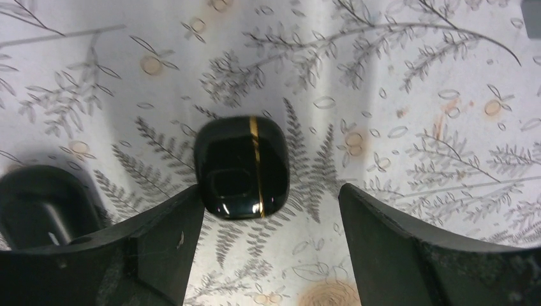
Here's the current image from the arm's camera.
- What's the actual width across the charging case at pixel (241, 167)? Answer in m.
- 0.045m.
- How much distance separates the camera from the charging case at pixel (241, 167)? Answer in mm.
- 128mm.
